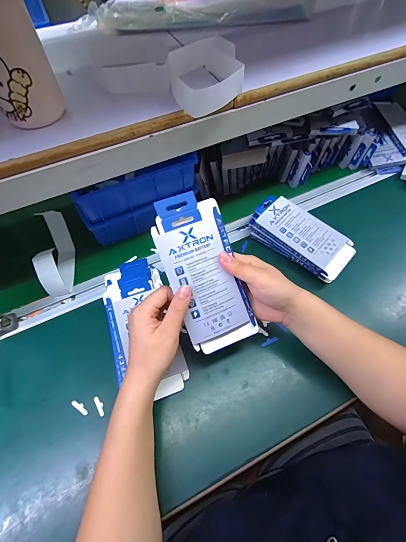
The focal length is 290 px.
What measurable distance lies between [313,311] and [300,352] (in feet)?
0.314

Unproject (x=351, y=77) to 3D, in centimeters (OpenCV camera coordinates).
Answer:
(20.5, -26.8, 40.3)

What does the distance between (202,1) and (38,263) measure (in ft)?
1.571

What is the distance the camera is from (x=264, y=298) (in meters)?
0.345

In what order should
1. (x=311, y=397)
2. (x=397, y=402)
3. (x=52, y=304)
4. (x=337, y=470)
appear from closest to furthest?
(x=337, y=470)
(x=397, y=402)
(x=311, y=397)
(x=52, y=304)

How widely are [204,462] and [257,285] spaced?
228 mm

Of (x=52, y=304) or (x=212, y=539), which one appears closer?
(x=212, y=539)

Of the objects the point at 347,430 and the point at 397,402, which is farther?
the point at 347,430

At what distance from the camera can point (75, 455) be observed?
358mm

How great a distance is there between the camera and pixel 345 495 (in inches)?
10.07

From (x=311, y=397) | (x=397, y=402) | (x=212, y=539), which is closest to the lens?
(x=212, y=539)

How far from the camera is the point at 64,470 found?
1.154 ft

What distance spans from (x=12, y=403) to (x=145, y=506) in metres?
0.221

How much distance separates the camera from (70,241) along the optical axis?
0.504 m

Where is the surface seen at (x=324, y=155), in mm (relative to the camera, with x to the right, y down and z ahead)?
(237, -224, 568)

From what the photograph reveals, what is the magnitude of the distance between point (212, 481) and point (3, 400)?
0.292 m

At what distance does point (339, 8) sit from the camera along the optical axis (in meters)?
0.559

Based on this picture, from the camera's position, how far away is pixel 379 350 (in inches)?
13.57

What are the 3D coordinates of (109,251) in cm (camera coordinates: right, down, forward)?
(-16.5, -3.5, 51.5)

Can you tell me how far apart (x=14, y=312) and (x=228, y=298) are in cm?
33.8

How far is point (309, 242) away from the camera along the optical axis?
0.470m

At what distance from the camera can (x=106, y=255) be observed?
51.1 cm

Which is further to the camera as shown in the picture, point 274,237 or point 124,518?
point 274,237
